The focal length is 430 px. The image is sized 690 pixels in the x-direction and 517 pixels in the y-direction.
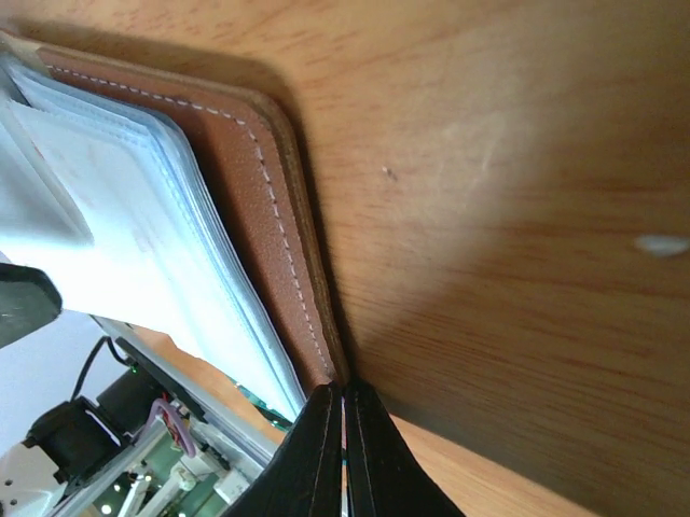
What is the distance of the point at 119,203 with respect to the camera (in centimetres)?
8.5

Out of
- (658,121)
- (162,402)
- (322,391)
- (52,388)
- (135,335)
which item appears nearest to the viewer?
(658,121)

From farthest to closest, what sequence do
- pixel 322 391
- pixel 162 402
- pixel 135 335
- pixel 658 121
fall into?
1. pixel 162 402
2. pixel 135 335
3. pixel 322 391
4. pixel 658 121

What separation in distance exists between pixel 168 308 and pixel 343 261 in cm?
7.5

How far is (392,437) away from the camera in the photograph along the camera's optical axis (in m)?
0.07

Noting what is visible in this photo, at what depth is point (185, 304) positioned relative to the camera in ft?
0.34

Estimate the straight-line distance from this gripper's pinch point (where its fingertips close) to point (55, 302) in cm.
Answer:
9.0

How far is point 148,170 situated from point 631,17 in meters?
0.06

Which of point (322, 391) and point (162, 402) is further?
point (162, 402)

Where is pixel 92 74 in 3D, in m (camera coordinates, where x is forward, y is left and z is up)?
(0.068, 0.041, 0.029)

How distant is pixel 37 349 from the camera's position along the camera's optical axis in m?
0.70

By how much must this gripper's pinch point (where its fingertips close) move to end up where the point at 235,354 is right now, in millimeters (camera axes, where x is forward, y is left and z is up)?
(11, 27, 9)

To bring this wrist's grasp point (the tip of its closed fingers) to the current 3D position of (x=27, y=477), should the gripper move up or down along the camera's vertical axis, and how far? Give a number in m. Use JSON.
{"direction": "down", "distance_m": 0.176}

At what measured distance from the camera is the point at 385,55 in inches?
1.44

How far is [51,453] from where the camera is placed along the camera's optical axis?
419 millimetres

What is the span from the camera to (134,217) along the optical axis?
85mm

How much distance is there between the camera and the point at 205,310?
9.7 centimetres

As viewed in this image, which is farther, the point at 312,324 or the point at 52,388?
the point at 52,388

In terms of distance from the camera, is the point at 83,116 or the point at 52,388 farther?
the point at 52,388

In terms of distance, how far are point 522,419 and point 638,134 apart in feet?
0.15

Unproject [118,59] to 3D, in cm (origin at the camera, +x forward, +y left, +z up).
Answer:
(6.6, 3.5, 3.1)

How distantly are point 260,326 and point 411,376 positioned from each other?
3.0cm

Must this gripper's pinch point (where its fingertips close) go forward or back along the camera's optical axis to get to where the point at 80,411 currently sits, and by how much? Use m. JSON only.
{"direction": "forward", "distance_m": 0.363}

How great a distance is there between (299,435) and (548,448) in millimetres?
38

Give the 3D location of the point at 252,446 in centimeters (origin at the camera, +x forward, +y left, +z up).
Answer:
(36.0, 7.6, -16.3)

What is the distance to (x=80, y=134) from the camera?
0.07 meters

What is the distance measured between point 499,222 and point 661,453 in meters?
0.03
